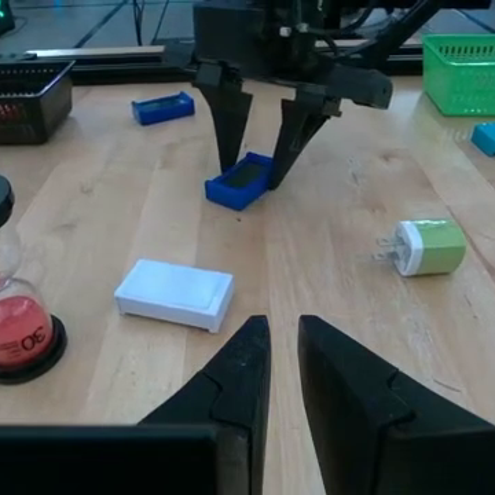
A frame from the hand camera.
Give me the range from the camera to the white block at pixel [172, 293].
About 9.8 in.
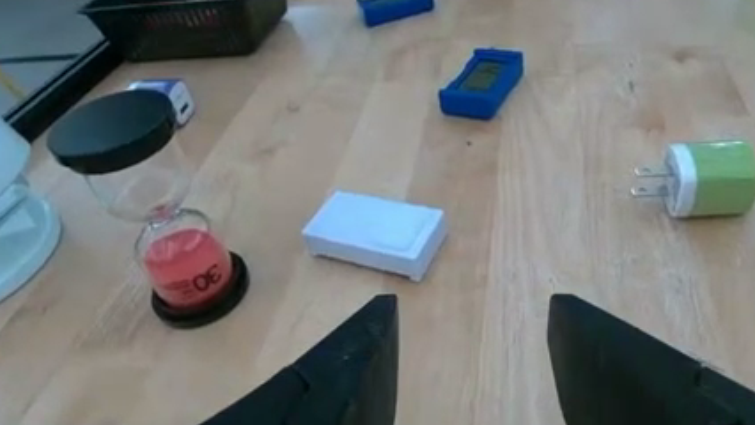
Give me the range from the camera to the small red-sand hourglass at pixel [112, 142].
About 7.9 in.
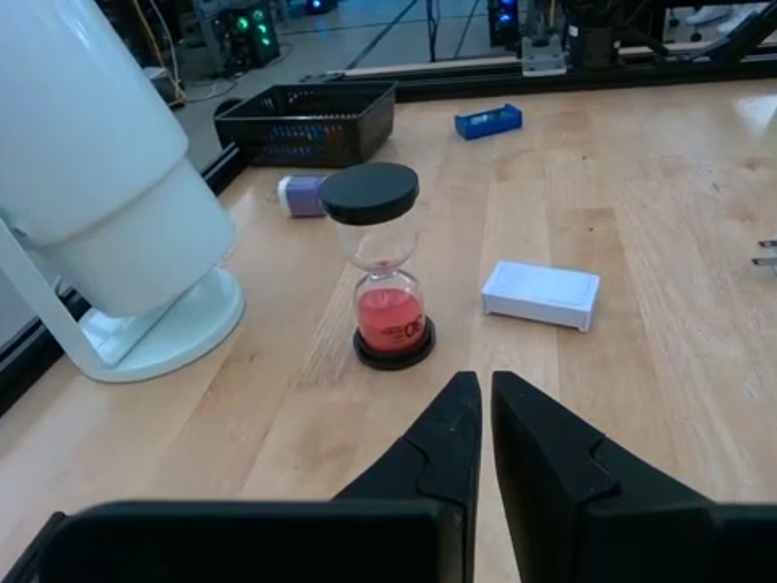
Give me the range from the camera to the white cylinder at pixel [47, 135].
About 8.6 in.
